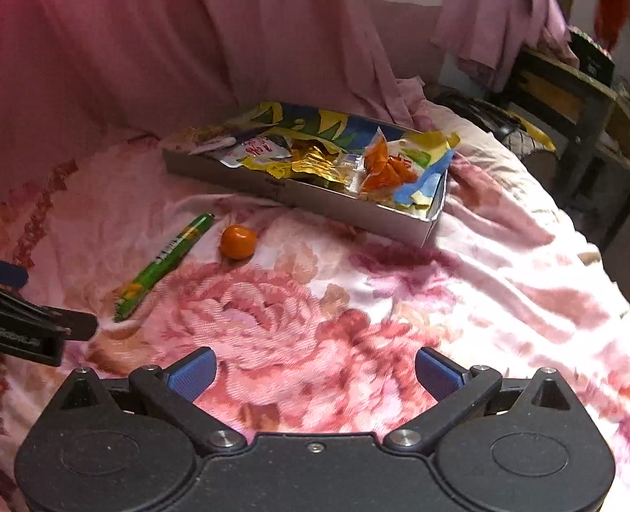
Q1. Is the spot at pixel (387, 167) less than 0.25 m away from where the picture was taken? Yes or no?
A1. No

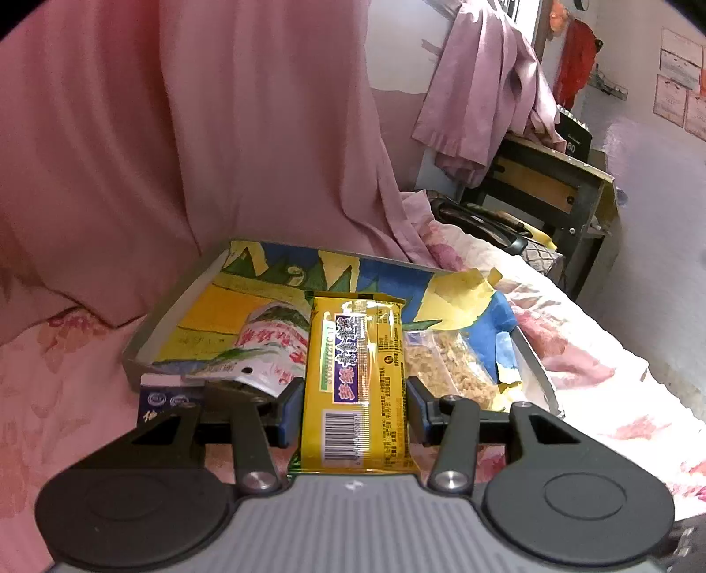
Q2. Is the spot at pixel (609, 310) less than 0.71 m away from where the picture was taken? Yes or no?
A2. No

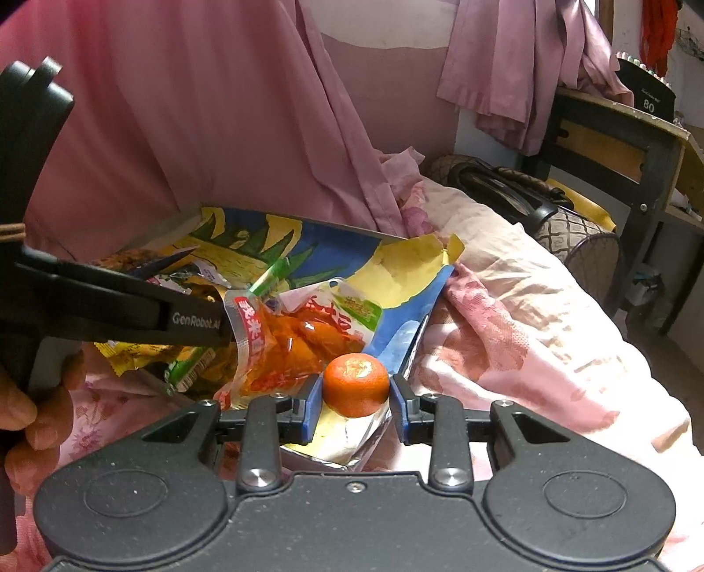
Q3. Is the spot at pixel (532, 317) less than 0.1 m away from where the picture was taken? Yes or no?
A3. No

